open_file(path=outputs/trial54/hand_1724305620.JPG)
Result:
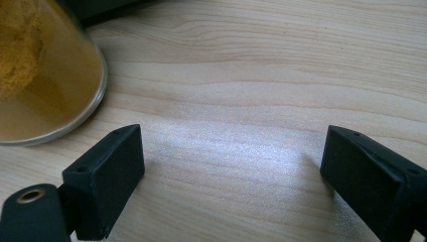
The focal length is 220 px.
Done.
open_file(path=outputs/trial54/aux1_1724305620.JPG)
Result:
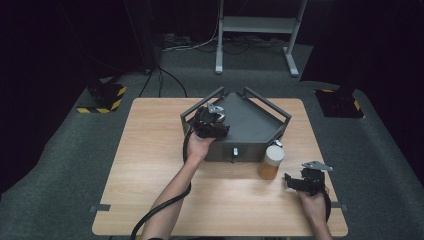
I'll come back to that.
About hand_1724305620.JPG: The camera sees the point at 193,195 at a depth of 7.3 cm.
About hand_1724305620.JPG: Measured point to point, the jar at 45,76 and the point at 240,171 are 6.7 cm apart.
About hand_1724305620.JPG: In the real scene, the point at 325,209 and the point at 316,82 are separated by 5.4 cm, point to point.
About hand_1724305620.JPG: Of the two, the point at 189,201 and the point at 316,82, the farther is the point at 316,82.
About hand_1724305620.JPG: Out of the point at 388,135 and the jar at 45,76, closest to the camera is the jar at 45,76.
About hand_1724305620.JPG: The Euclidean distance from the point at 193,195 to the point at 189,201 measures 0.2 cm.
